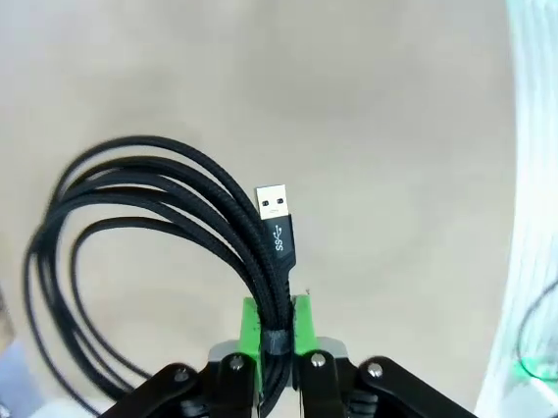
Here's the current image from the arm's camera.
Comparing how far pixel 338,416 and pixel 115,331 are from the camera, the nearer is pixel 338,416.
Between pixel 530,64 and pixel 393,41, the object deeper in the scene is pixel 530,64.
By my estimate, pixel 424,45 is 27 centimetres from the camera.
Pixel 399,210 sits 30 centimetres from the camera.
Pixel 514,114 sits 28 centimetres from the camera.
In the real scene, pixel 338,416 and pixel 399,210 are separated by 25 centimetres, point to point.
